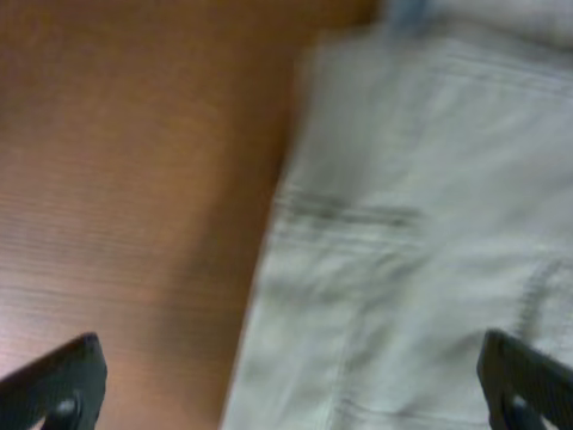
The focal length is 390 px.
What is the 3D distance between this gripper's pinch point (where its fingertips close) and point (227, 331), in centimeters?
7.6

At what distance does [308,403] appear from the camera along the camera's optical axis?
175 mm

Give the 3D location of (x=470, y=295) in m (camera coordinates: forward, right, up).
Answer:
(0.172, 0.083, -0.036)

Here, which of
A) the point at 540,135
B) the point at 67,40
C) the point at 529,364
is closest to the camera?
the point at 529,364

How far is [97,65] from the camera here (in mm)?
140

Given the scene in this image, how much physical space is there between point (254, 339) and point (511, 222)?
123 millimetres

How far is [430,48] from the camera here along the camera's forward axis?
0.149m

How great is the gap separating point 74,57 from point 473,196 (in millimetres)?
164

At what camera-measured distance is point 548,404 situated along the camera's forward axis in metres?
0.069

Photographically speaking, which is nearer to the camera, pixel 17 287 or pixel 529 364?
pixel 529 364

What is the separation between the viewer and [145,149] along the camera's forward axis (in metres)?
0.148

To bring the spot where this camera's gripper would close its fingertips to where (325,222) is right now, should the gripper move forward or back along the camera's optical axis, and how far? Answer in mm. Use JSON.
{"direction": "forward", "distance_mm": 64}

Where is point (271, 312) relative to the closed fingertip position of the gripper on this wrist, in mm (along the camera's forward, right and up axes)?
(69, -7, -7)

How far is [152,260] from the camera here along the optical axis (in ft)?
0.512

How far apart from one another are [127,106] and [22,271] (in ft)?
0.251

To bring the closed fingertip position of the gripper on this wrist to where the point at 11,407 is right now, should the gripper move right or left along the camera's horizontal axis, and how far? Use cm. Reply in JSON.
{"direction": "left", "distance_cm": 4.8}

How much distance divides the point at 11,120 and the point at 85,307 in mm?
76

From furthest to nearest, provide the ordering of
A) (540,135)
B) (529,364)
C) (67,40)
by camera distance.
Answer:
(540,135) > (67,40) > (529,364)

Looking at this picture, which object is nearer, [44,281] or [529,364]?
[529,364]

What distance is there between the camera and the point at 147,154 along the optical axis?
148 mm

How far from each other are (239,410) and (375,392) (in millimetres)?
62

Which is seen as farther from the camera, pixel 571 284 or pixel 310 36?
pixel 571 284

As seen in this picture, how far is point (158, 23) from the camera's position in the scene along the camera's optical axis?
139 millimetres

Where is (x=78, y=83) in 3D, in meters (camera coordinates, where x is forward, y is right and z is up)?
(0.141, -0.075, 0.048)

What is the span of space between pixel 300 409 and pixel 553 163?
0.510ft

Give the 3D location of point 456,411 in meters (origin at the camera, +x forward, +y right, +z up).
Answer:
(0.184, 0.082, -0.095)

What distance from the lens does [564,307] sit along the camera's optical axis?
0.583ft
